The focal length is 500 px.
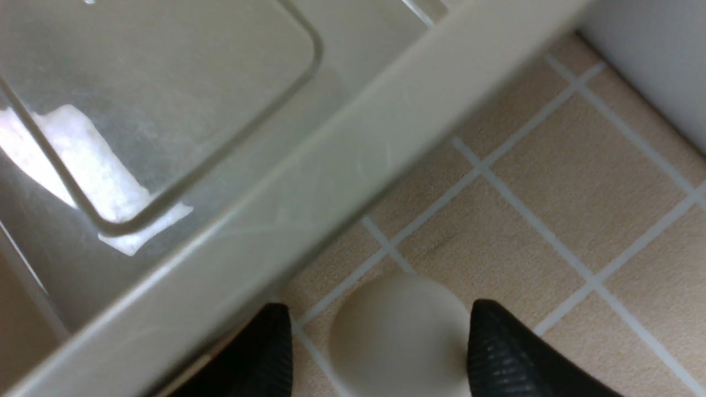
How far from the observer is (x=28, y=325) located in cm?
16.4

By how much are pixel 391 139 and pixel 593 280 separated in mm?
104

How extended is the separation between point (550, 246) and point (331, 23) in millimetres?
100

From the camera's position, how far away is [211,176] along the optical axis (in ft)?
0.54

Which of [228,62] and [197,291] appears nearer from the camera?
[197,291]

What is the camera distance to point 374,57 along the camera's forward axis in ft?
0.54

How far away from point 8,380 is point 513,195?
0.17 m

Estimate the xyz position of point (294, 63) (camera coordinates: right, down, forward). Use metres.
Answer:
(-0.023, -0.048, 0.167)

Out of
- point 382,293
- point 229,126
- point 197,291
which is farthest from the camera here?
point 229,126

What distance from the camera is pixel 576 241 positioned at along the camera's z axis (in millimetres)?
147

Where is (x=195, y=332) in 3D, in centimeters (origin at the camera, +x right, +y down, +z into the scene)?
(-2.2, 1.6, 6.6)

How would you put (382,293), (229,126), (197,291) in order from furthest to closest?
(229,126), (382,293), (197,291)

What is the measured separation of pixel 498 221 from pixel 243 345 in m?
0.09

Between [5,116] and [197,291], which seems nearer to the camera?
[197,291]

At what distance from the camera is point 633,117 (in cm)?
15.0

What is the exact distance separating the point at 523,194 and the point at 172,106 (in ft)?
0.39

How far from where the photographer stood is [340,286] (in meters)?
0.15

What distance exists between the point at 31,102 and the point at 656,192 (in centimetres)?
21.0

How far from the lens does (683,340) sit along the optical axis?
5.44 inches

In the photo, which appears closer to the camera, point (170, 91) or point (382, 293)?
point (382, 293)

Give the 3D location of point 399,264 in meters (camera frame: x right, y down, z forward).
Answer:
(0.011, 0.018, 0.153)

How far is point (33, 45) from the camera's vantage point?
18.4 cm

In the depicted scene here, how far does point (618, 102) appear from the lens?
15.2cm
